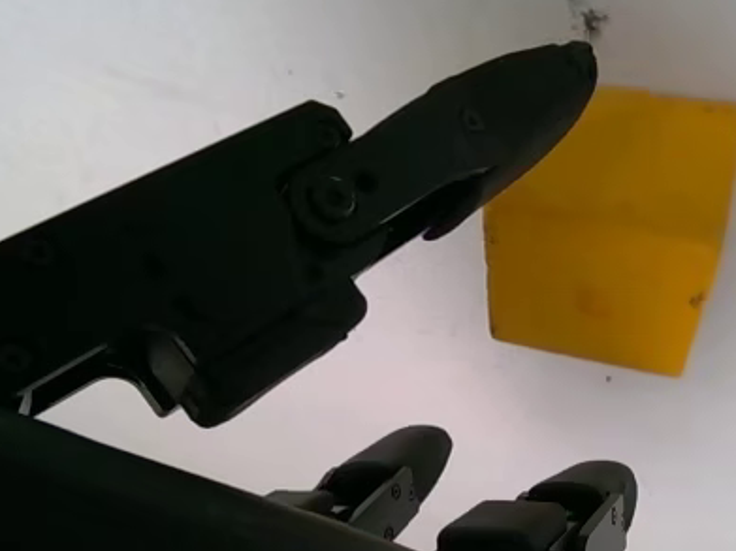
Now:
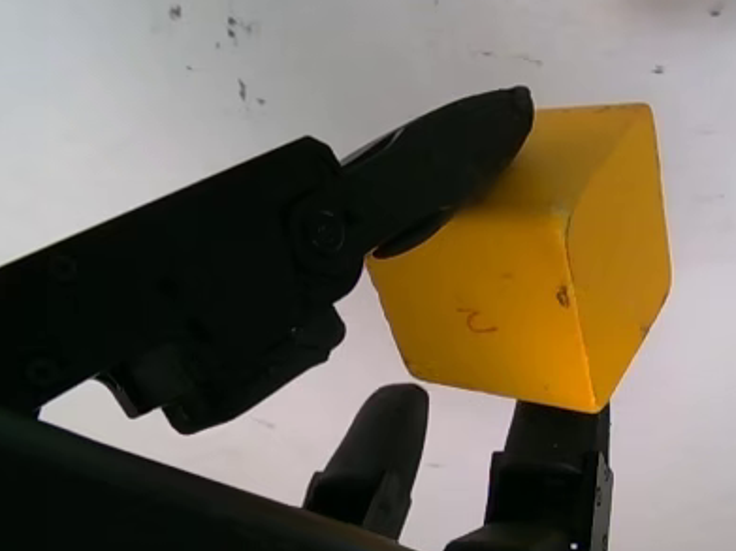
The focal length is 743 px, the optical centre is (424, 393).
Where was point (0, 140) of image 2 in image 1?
hidden
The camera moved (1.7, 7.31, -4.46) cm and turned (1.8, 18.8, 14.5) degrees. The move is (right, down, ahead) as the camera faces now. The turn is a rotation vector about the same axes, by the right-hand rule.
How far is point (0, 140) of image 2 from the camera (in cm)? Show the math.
In image 1: hidden, so can't triangulate
Depth ~ 28.2 cm
